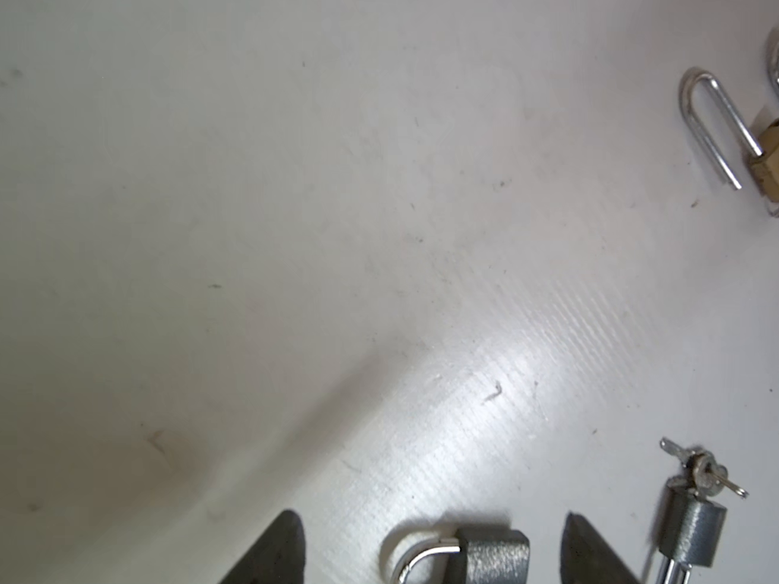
(1) To push the shackle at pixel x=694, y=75 away from the black padlock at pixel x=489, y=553, should I put my hand on the right or left side of the shackle, as seen from the camera?
Solution: Left.
(2) After rotating this photo by 360 degrees, is the black padlock to the left or right of the shackle?
Solution: Left.
(3) Which is nearer to bumping into the top border of the picture: the black padlock or the shackle?
Solution: The shackle.
